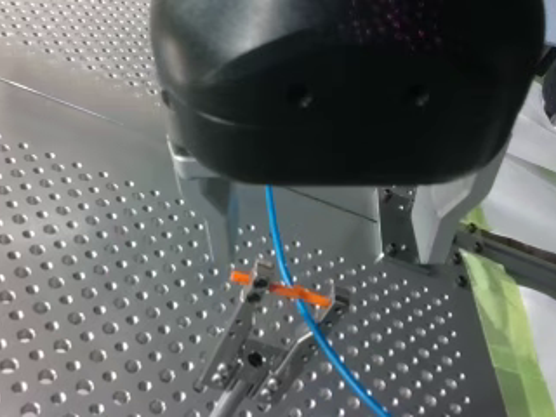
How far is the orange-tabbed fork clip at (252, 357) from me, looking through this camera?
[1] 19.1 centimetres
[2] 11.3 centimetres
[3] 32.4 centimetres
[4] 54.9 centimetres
1

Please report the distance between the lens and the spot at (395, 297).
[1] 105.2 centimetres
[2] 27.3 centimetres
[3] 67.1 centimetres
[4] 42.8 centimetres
4

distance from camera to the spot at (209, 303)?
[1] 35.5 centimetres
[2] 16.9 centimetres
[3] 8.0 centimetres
1

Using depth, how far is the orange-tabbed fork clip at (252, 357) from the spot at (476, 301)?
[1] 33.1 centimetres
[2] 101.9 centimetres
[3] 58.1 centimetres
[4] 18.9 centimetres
1

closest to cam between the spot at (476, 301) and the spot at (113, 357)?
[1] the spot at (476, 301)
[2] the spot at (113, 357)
2

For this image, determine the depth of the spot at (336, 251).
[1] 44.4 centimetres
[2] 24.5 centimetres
1

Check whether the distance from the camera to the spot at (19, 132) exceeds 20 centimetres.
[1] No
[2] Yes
2

